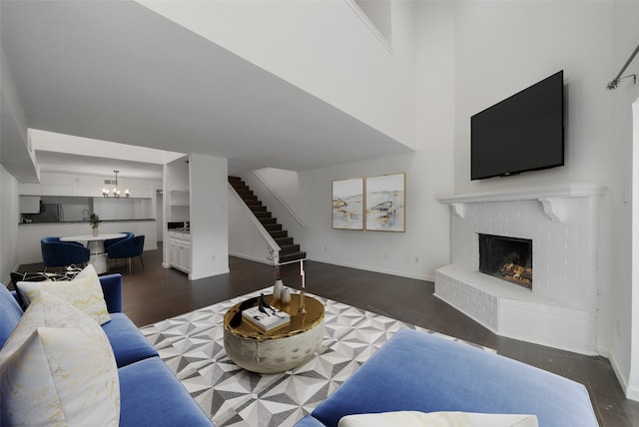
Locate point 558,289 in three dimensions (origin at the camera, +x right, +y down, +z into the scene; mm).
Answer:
(2521, 805, 2689)

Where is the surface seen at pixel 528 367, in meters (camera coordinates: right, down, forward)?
(1.06, 0.78, 1.29)

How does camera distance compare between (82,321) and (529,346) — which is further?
(529,346)

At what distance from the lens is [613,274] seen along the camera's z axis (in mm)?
2324

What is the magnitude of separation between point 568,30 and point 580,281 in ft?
9.10

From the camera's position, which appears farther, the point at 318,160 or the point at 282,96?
the point at 318,160

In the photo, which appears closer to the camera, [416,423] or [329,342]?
[416,423]

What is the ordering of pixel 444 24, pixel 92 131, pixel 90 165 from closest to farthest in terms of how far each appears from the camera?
pixel 92 131, pixel 444 24, pixel 90 165

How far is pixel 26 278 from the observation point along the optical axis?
2092 millimetres

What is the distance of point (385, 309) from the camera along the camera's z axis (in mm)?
3426

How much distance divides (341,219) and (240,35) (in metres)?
4.36

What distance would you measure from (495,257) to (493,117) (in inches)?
77.3

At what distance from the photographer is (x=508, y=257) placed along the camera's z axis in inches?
137

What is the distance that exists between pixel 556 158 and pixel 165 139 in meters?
5.17

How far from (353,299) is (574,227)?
2660mm

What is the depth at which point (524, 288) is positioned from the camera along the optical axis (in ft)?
10.1

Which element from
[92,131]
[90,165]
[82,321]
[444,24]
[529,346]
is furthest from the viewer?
[90,165]

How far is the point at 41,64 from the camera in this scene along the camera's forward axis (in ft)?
6.44

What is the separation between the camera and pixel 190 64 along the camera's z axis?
6.67ft

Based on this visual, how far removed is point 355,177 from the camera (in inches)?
226

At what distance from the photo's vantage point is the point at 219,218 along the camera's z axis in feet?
17.8

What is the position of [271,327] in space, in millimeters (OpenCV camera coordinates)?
(-386, 912, 2035)

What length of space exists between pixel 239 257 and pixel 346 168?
391 centimetres
